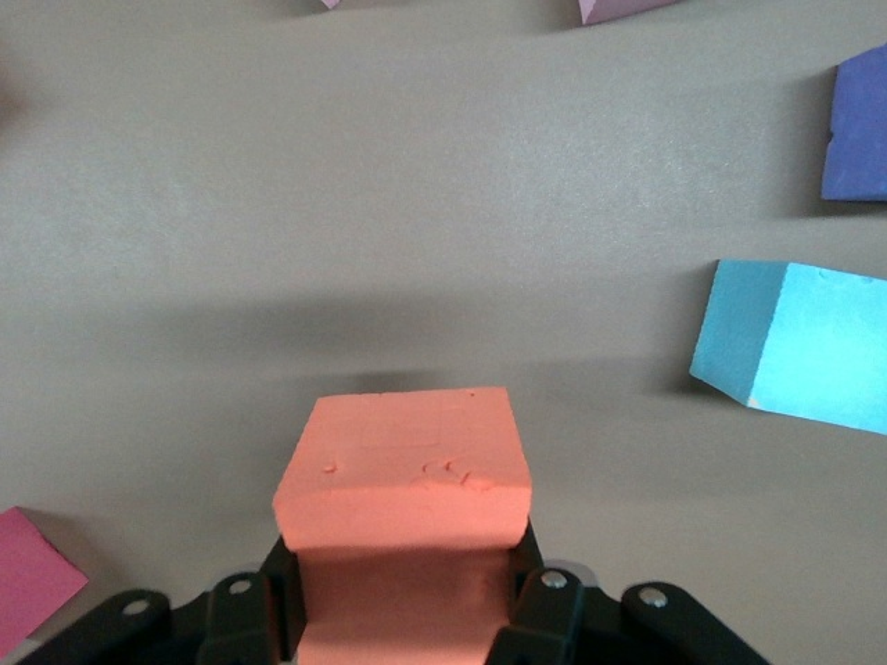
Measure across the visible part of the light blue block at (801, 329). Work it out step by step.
Actual size ≈ 5.7 cm
Endpoints: (786, 413), (814, 267)
Size in the image = √((814 - 786)² + (413 - 267)²) = 149 px
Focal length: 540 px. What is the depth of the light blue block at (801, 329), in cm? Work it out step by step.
Depth = focal length × actual size / size in the image = 540 × 5.7 / 149 = 20.7 cm
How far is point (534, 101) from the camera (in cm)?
25.1
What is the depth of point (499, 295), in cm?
26.6
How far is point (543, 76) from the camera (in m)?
0.25
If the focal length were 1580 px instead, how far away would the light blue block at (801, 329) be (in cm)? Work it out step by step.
Depth = focal length × actual size / size in the image = 1580 × 5.7 / 149 = 60.4 cm
